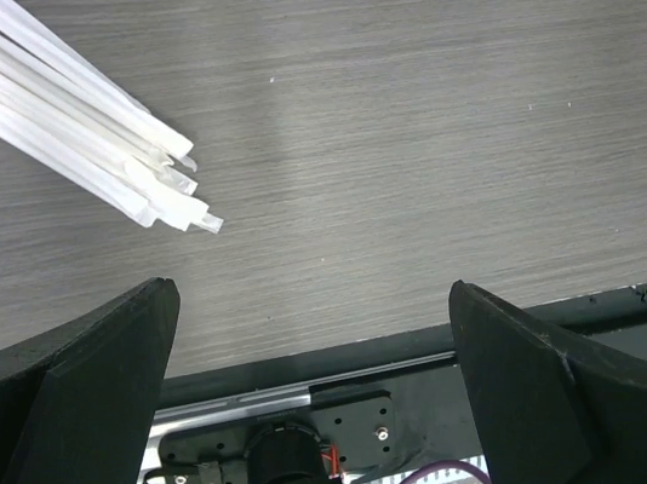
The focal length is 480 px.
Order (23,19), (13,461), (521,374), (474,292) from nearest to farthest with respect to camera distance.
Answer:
1. (13,461)
2. (521,374)
3. (474,292)
4. (23,19)

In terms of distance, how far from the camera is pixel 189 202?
339 millimetres

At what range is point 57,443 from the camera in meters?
0.082

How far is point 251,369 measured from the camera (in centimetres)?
40.3

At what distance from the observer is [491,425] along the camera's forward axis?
0.382 feet

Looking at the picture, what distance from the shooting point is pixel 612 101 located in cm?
38.2

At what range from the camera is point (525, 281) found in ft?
1.362

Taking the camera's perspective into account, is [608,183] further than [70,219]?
Yes

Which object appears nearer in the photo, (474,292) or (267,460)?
(474,292)

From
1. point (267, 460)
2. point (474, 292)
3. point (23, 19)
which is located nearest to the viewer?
point (474, 292)

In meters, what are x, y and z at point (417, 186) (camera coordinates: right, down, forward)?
(0.074, -0.043, 0.373)

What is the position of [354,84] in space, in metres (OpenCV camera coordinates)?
(0.022, -0.115, 0.342)

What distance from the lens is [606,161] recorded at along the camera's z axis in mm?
396

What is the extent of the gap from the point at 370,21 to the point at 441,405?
1.084 ft

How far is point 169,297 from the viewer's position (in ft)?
0.463

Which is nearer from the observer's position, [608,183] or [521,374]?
[521,374]

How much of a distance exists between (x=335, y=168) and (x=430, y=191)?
0.080 metres

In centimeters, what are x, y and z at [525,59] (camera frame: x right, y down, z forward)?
(15.5, -14.0, 35.9)

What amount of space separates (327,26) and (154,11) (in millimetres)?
116

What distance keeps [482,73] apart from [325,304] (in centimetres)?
21.7

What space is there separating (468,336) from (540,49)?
31.3cm

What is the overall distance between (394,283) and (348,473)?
0.607 ft

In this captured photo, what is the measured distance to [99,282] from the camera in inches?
13.79
